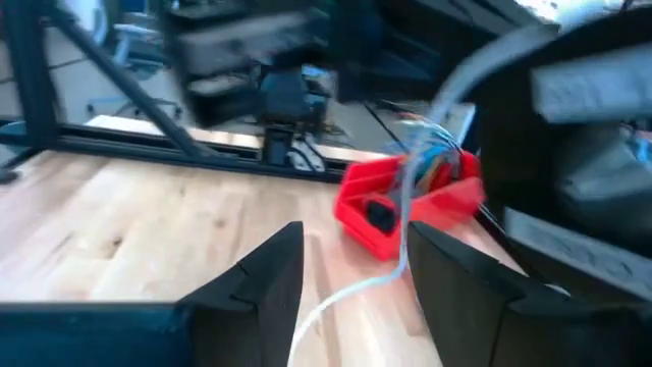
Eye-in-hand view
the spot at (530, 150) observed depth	7.6cm
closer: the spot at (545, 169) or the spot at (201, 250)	the spot at (545, 169)
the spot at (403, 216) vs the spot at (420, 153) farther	the spot at (420, 153)
